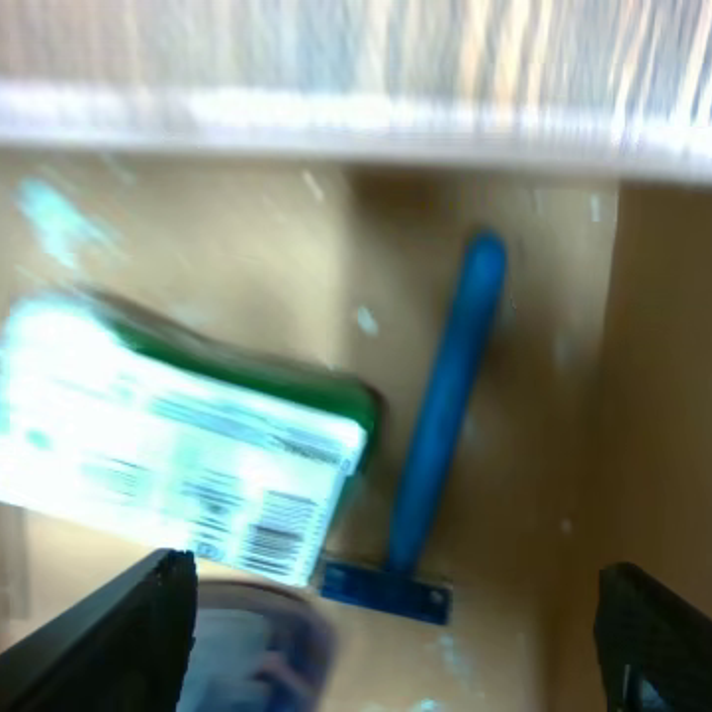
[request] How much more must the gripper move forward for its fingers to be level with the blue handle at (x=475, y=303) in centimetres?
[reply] 8.9 cm.
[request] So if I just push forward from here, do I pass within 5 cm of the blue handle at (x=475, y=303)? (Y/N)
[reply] Y.
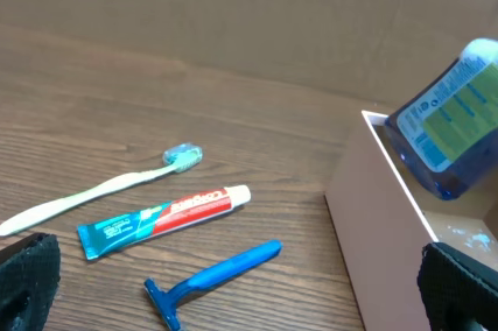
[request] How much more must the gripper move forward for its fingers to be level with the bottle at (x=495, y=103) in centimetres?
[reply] 15.5 cm.
